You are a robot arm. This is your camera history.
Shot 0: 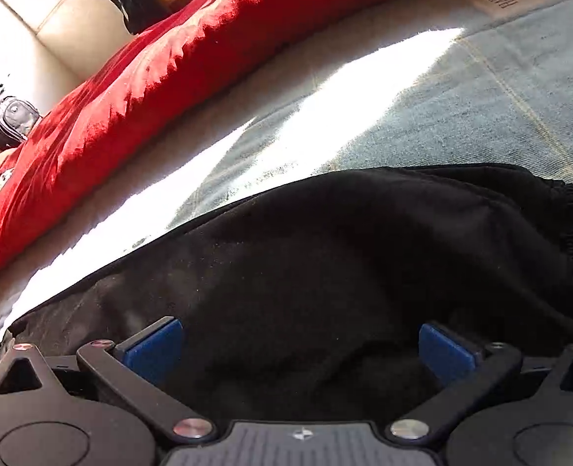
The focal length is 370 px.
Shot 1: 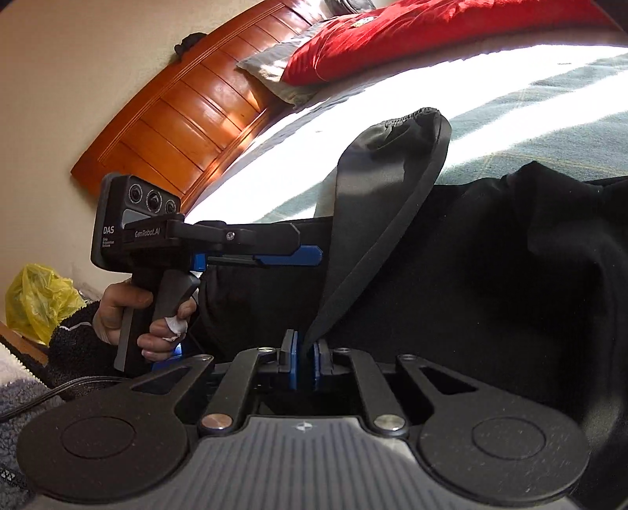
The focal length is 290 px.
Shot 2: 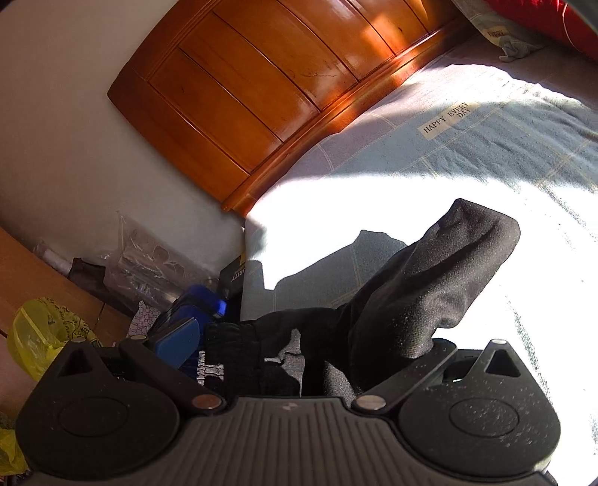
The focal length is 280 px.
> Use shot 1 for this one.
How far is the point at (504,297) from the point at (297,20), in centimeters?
Roughly 171 cm in a straight line.
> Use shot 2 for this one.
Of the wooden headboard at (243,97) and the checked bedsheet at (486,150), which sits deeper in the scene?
Probably the wooden headboard.
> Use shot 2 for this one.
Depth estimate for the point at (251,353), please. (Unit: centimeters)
16 cm or so.
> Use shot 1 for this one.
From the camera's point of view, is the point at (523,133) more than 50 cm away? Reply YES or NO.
NO
